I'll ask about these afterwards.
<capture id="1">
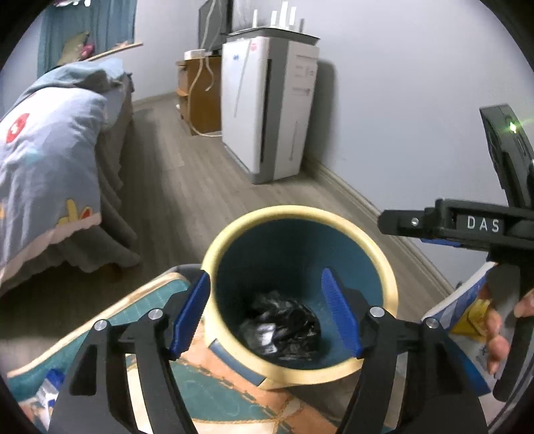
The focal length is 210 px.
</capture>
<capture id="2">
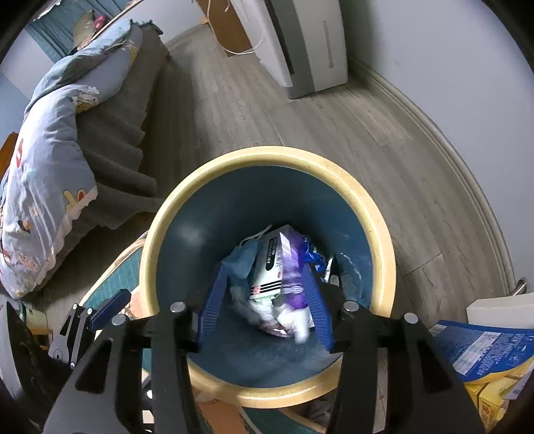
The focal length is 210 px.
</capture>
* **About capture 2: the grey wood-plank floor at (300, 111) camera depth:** 22 inches
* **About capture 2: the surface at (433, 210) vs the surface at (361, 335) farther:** The surface at (433, 210)
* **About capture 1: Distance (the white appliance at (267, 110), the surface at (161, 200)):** 20 inches
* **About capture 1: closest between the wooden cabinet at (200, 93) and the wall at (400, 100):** The wall
